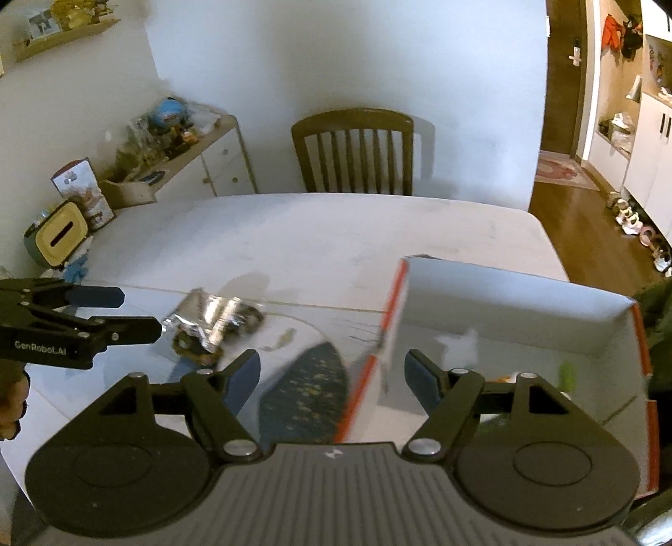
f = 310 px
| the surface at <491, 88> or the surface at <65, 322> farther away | surface at <491, 88> |
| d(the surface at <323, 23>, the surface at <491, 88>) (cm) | 64.8 |
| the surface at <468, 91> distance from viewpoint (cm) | 91.5 |
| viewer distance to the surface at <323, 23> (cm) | 83.8 |
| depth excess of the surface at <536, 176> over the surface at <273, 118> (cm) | 79.7 |
